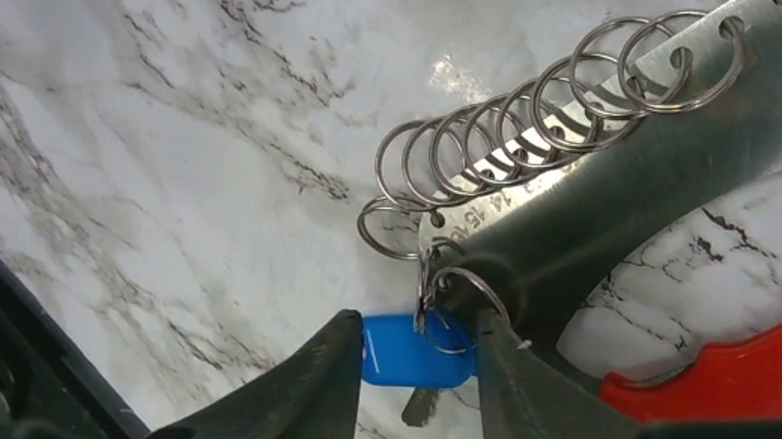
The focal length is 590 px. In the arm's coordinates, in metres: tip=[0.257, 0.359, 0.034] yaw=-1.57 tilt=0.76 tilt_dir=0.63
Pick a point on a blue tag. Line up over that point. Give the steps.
Blue tag: at (412, 349)
Where the gripper would land: (444, 304)
Gap right in the image ≈ -0.011 m
Gap up in the image ≈ -0.015 m
Image right, in the arm's axes = (cos(yaw), sin(yaw)) = (cos(-1.57), sin(-1.57)) = (0.001, -1.000)
Image up, in the arm's axes = (-sin(yaw), cos(yaw)) = (1.000, 0.001)
Move = gap right · image right + gap up · image up = -0.011 · (0.001, -1.000) + (-0.015) · (1.000, 0.001) = (-0.015, 0.011) m
New position = tip + move = (0.257, 0.359) + (-0.015, 0.011) = (0.242, 0.370) m
Length of the move = √((-0.015)² + 0.011²) = 0.019 m
Lined up before the move (within 0.02 m)? 0.019 < 0.02, so yes
